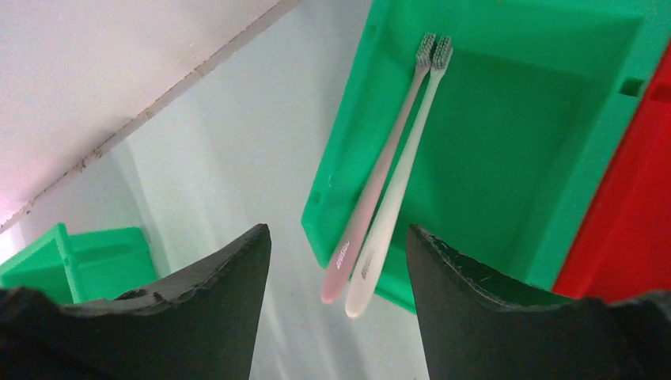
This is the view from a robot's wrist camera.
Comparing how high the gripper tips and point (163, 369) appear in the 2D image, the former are higher.
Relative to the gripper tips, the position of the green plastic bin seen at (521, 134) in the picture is higher.
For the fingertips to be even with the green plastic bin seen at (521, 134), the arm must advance 7.8 centimeters.
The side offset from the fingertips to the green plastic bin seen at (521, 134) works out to 11.4 centimeters to the right.
